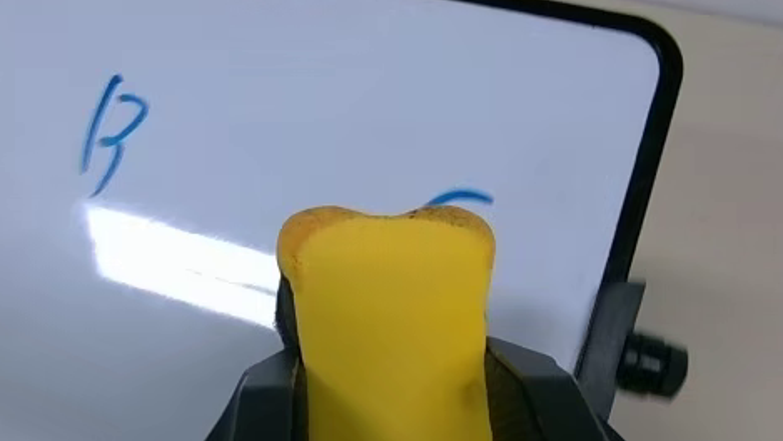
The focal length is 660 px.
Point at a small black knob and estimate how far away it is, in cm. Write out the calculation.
Position in the image: (653, 368)
Edge pixels: (622, 358), (685, 376)
Apparent size = sqrt((685 - 622)^2 + (376 - 358)^2) = 66 px
Actual size ≈ 1.3 cm
Depth = focal length * actual size / apparent size = 660 * 1.3 / 66 = 13.0 cm
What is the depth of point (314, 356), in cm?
9.3
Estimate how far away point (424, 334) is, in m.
0.095
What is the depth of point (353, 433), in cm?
9.1
